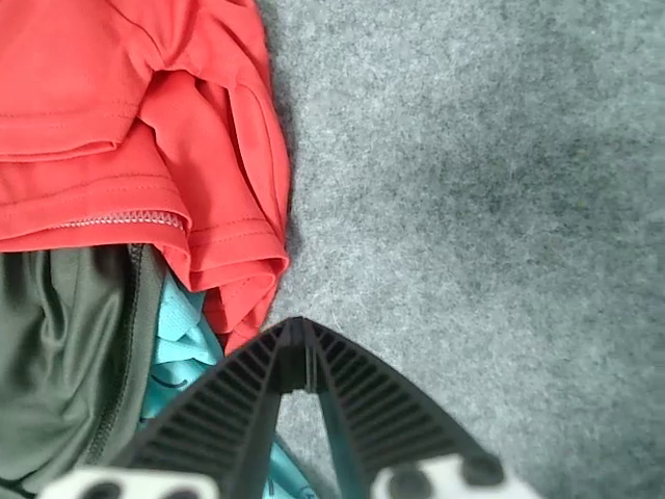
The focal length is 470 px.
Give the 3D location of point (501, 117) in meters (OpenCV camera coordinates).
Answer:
(0.072, -0.056, 0.199)

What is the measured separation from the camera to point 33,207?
19.6 cm

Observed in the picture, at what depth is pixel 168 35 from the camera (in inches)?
7.97

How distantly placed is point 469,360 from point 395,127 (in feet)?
0.35

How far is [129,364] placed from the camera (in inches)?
7.92

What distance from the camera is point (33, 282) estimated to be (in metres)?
0.20

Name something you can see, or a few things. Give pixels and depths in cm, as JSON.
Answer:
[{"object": "teal shirt", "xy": [183, 343], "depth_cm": 20.1}, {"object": "dark green shirt", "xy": [62, 355], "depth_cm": 20.6}]

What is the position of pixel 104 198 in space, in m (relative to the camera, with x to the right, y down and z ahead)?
(-0.090, -0.021, 0.188)

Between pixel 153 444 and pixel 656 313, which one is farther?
pixel 656 313

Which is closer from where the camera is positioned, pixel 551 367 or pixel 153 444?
pixel 153 444

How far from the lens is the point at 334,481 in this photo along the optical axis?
0.22 meters

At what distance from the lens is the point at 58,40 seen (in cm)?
20.0

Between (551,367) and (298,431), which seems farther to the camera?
(298,431)

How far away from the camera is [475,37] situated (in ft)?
0.66

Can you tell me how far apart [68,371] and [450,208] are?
180 mm

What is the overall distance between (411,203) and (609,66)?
9.5cm

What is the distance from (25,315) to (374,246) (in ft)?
0.51

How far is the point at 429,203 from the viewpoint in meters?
0.21
